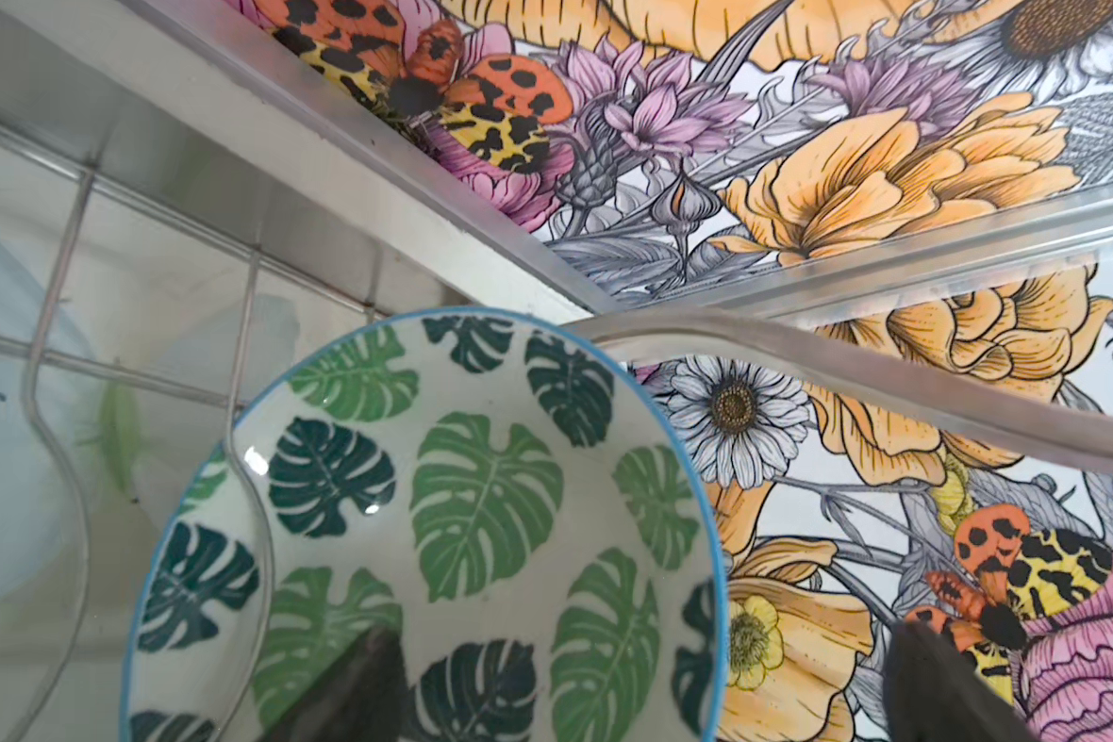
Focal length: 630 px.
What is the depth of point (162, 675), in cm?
13.1
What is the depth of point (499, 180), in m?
0.373
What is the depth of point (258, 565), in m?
0.150
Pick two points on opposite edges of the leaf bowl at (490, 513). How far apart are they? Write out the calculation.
True span ≈ 12.2 cm
Edges: (150, 568), (722, 568)
Span in pixels = 722 − 150 = 572 px
